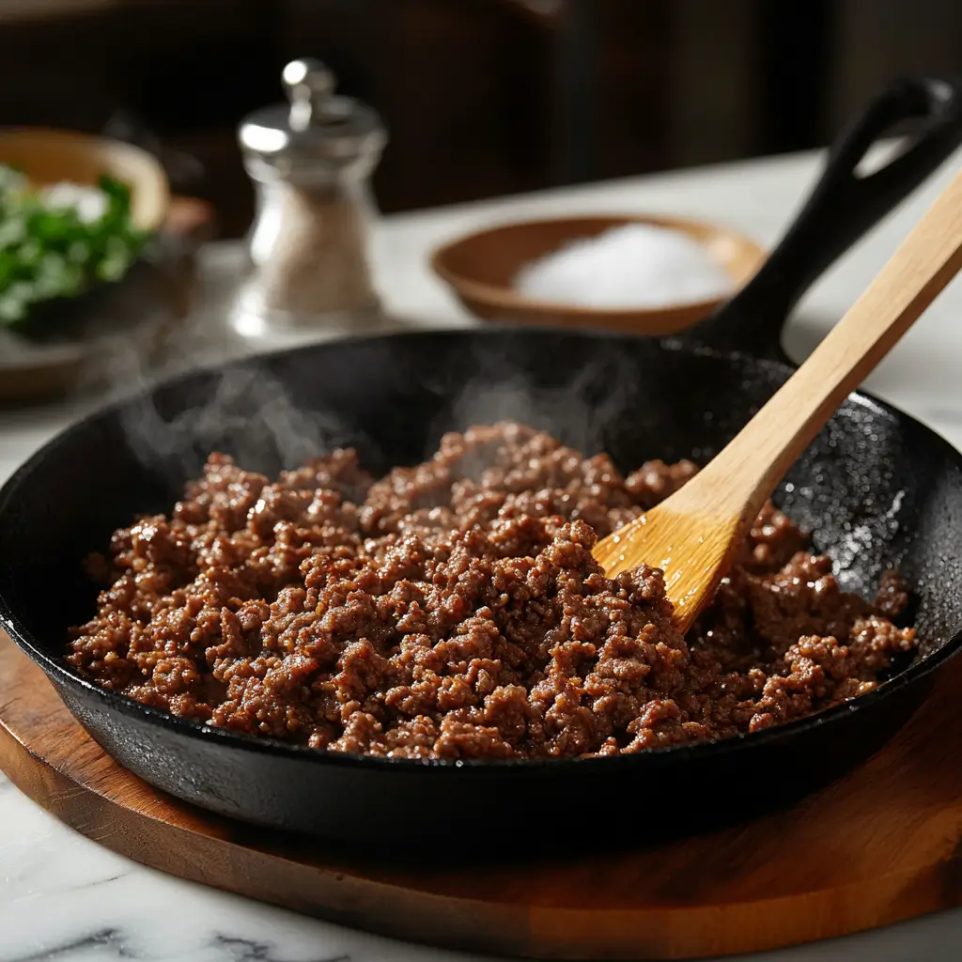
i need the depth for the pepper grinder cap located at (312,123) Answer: roughly 82.1 centimeters
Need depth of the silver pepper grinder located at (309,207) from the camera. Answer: roughly 82.5 centimeters
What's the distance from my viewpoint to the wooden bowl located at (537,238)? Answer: roughly 88.8 centimeters
